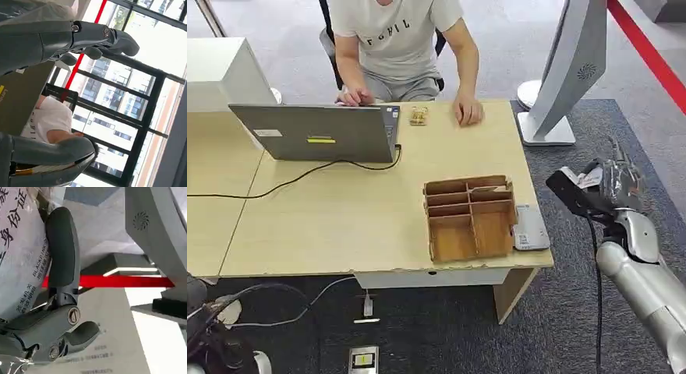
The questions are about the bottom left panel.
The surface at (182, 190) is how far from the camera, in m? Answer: 2.22
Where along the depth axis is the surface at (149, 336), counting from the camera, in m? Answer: 3.27
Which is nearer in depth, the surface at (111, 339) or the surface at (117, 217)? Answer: surface at (117, 217)
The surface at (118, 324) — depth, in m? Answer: 3.31
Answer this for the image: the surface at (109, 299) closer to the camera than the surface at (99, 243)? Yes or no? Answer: No
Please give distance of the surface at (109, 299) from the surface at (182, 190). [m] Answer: 1.68
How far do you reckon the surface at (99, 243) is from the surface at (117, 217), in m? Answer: 0.56
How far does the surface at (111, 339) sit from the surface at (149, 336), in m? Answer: 0.47
